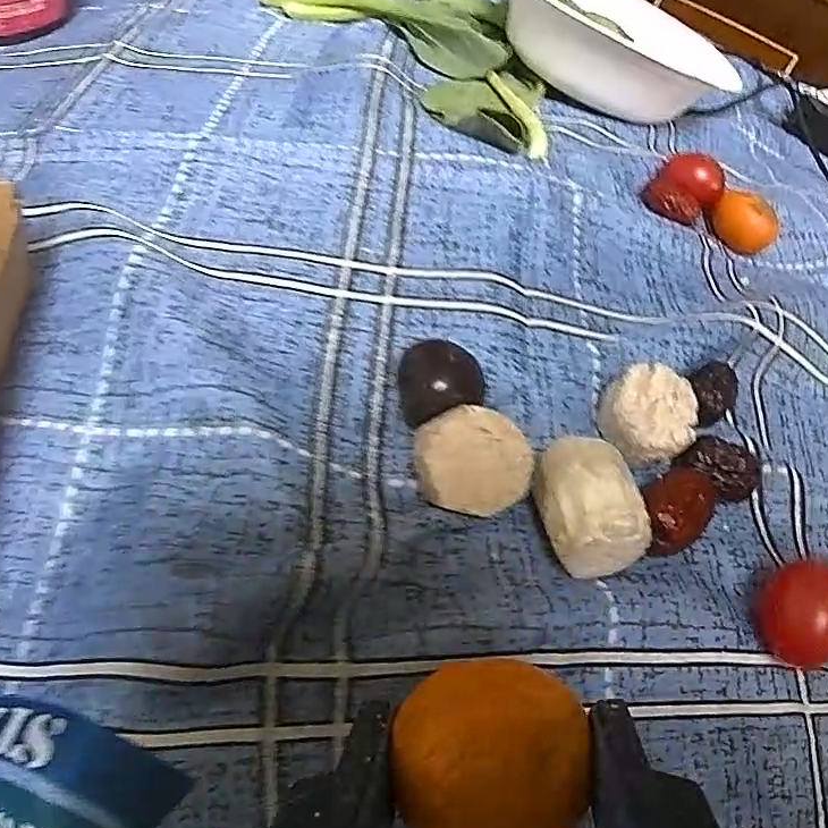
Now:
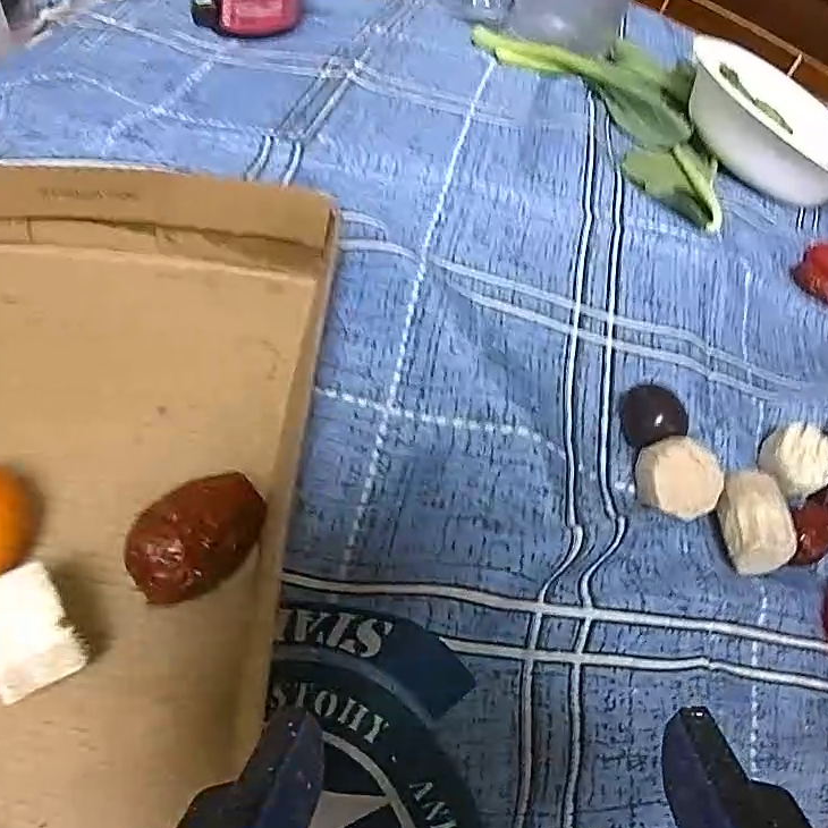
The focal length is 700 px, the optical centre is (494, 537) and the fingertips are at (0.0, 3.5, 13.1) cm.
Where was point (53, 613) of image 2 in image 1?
out of view
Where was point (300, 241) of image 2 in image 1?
out of view
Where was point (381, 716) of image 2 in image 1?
out of view
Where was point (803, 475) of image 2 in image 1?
[657, 433]
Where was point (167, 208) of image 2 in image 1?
out of view
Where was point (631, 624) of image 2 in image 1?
[407, 675]
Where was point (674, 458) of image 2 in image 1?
[454, 437]
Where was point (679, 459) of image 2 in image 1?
[463, 437]
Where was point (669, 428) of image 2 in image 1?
[454, 396]
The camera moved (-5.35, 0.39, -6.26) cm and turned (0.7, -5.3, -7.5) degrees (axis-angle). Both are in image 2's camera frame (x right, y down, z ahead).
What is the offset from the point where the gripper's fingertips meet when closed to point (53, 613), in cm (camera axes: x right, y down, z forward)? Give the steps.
Match in image 1: out of view, so can't triangulate
Depth by eye ~ 14.4 cm
Right of the camera ~ -10.6 cm
Down from the camera ~ 1.8 cm
Offset = (right, down, depth) - fingertips = (-10.6, 1.8, 14.4) - (0.0, 3.5, 13.1) = (-10.6, -1.7, 1.3) cm
Is that point where the fingertips would close? no
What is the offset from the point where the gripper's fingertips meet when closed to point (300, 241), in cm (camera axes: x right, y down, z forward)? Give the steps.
Match in image 1: out of view, so can't triangulate
Depth by eye ~ 23.5 cm
Right of the camera ~ -7.2 cm
Down from the camera ~ -11.0 cm
Offset = (right, down, depth) - fingertips = (-7.2, -11.0, 23.5) - (0.0, 3.5, 13.1) = (-7.2, -14.5, 10.4) cm
Is that point where the fingertips would close? no
